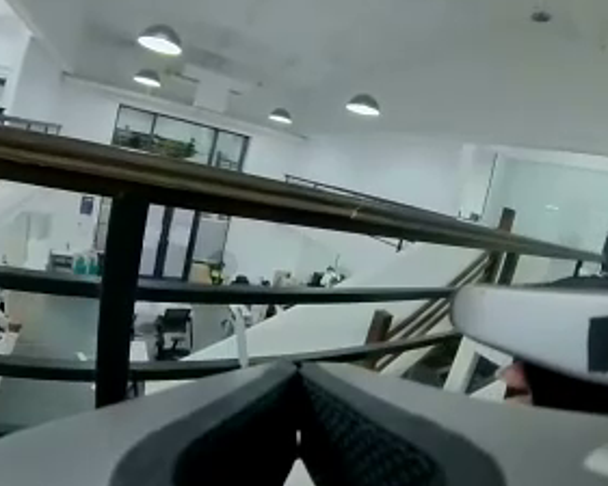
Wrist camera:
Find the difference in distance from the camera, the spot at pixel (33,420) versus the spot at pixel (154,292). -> 104.3 inches
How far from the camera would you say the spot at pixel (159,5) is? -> 134.4 inches
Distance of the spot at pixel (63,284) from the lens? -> 18.2 inches
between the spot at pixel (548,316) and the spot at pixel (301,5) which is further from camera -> The spot at pixel (301,5)
